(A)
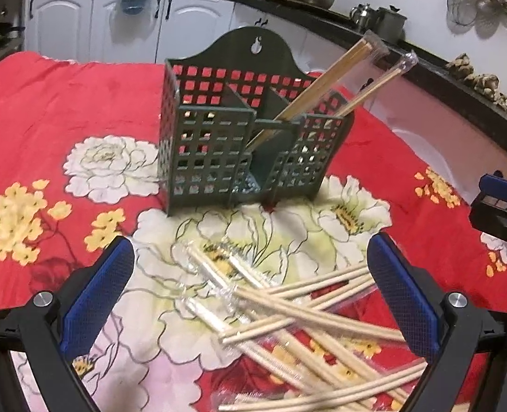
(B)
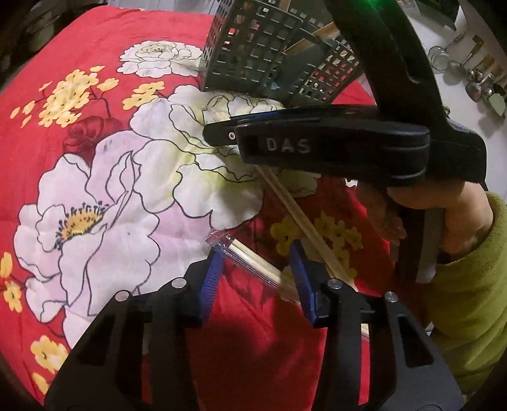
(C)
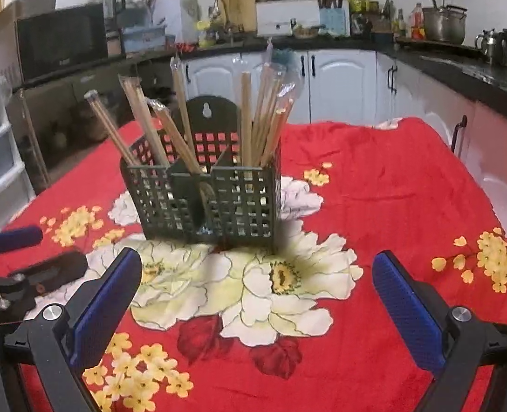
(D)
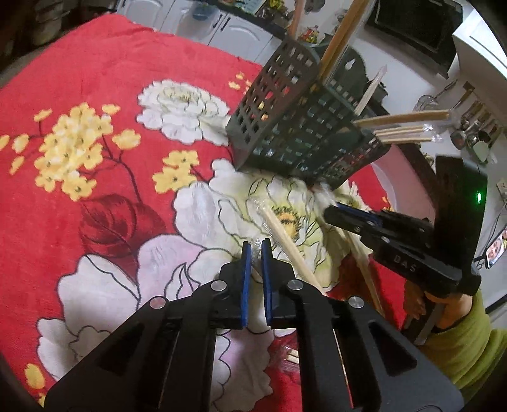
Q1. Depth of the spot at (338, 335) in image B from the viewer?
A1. Its depth is about 4.7 centimeters.

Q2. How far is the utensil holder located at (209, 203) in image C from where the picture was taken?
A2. The camera is 30.8 centimeters from the utensil holder located at (209, 203) in image C.

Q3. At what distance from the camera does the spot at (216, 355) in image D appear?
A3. Looks like 8.2 centimeters.

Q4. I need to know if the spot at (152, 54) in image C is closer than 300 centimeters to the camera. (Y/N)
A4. Y

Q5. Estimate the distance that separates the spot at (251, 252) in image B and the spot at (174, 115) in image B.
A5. Roughly 11.9 centimeters in a straight line.

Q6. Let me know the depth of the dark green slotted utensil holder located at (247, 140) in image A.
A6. Approximately 23.3 centimeters.

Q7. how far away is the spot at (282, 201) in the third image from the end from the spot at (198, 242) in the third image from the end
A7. 6.9 centimeters

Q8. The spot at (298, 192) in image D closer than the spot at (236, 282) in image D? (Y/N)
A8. N

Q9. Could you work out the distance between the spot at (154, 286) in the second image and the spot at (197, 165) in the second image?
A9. roughly 8.2 centimeters

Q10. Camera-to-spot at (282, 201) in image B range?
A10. 14.4 centimeters.

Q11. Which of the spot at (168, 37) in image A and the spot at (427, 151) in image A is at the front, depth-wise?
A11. The spot at (427, 151) in image A, it seems.

